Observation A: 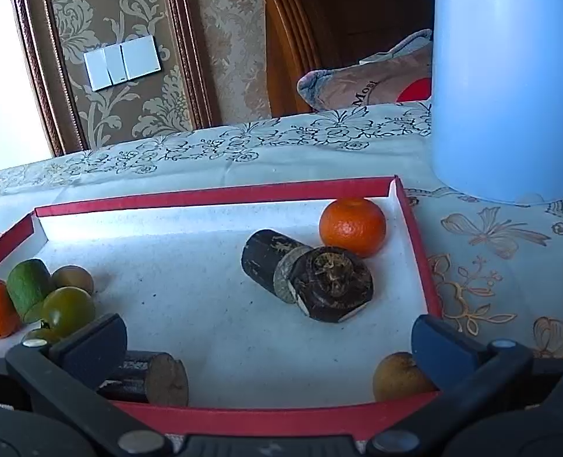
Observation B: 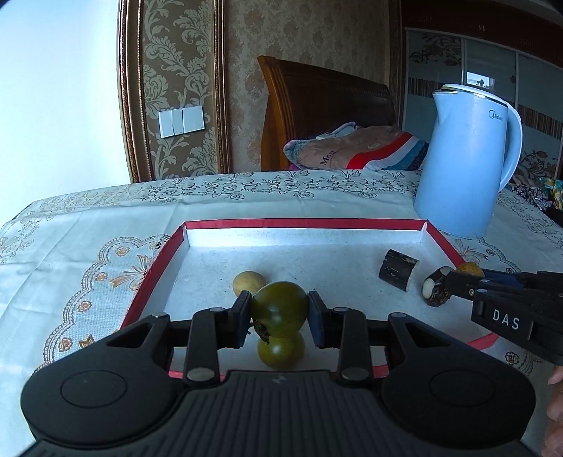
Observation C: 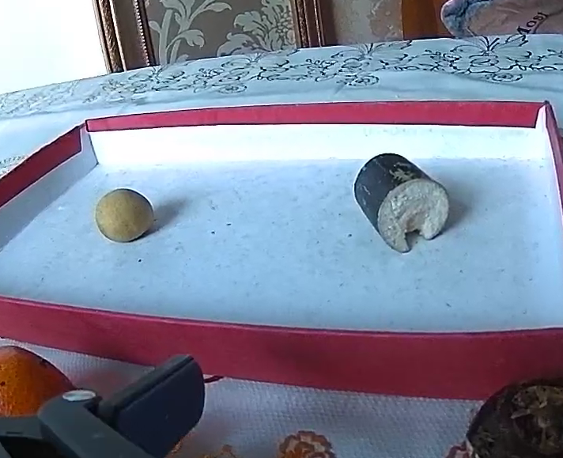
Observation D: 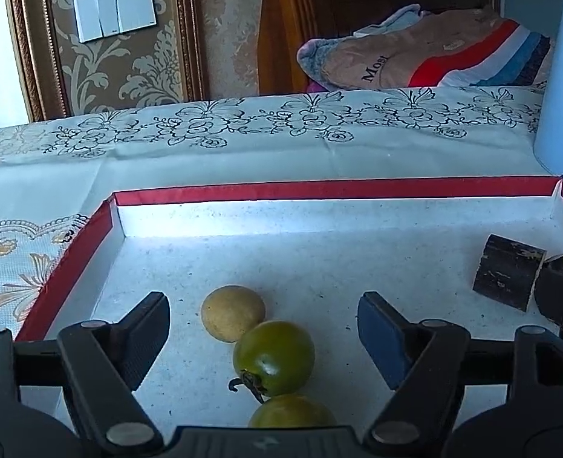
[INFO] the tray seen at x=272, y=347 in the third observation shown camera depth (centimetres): 19
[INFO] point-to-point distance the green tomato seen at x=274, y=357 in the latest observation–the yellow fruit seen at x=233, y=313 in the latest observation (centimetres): 4
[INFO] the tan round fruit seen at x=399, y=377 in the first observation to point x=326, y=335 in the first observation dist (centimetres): 7
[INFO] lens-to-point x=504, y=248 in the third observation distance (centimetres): 25
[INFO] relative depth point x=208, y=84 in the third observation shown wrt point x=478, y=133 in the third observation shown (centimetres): 24
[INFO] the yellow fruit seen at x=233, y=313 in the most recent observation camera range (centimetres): 21
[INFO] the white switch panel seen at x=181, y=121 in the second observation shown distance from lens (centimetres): 81
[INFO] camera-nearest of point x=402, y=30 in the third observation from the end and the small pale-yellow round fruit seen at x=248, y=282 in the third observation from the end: small pale-yellow round fruit seen at x=248, y=282 in the third observation from the end
